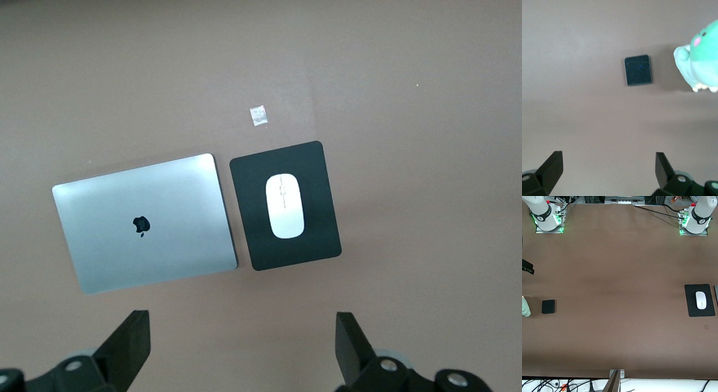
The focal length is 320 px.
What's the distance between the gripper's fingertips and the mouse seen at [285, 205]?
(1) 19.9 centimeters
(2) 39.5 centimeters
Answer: 2
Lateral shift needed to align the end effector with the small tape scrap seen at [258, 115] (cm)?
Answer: 0.2 centimeters right.
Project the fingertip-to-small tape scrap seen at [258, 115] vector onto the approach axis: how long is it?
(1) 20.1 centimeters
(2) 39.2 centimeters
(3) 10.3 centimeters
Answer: 2
